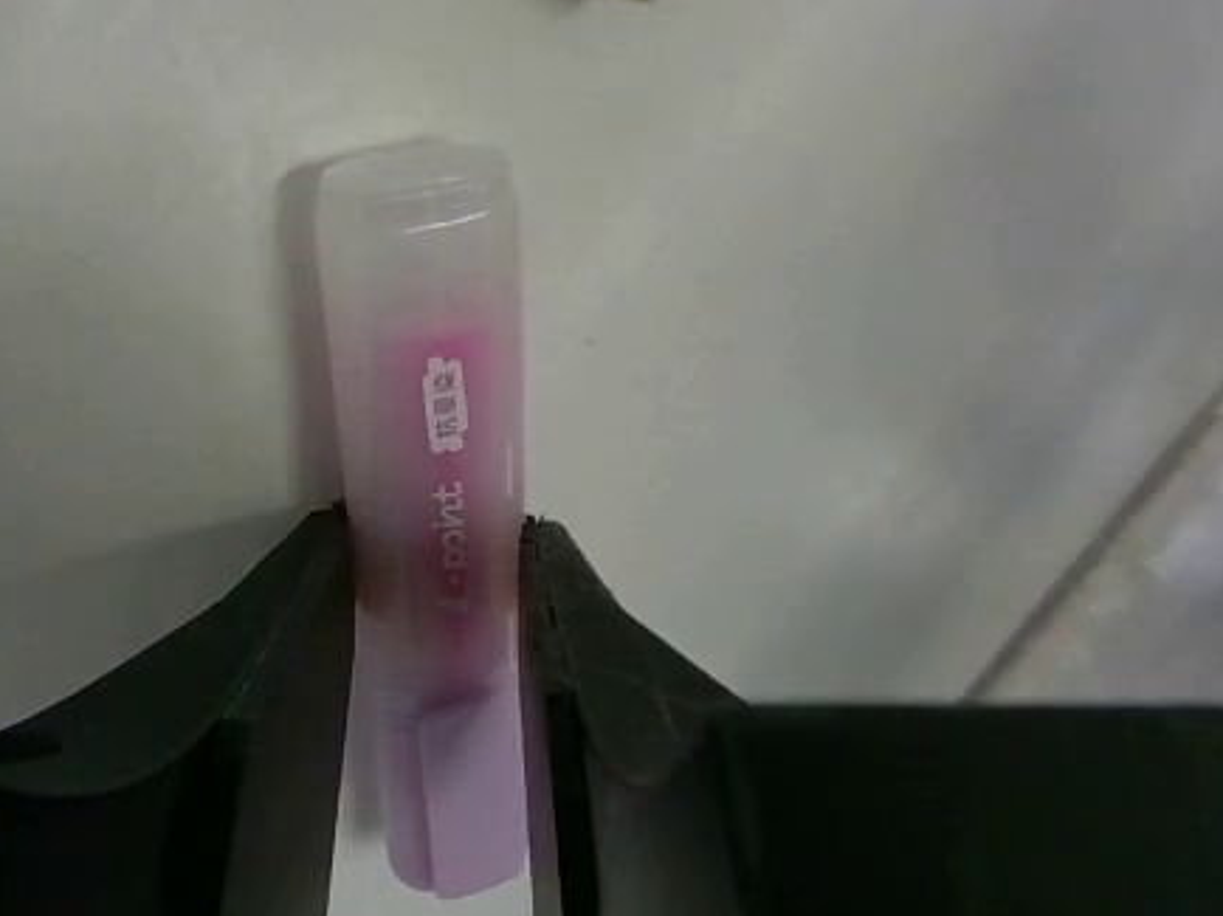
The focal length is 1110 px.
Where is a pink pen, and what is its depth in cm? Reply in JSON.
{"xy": [415, 218], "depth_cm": 11.8}
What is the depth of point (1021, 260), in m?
0.218
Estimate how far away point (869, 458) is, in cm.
21.9
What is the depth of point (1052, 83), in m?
0.197
